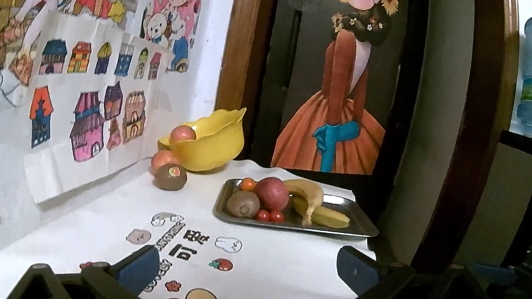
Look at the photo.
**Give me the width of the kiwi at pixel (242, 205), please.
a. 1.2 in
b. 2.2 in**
b

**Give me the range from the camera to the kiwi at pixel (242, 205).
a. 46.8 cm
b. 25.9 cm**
a

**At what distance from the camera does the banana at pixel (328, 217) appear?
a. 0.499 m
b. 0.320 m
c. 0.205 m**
a

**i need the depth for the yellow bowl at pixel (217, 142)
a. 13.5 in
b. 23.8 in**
b

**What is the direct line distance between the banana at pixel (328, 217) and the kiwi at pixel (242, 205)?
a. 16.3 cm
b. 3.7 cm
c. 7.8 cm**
a

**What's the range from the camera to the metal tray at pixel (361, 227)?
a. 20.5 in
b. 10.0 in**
a

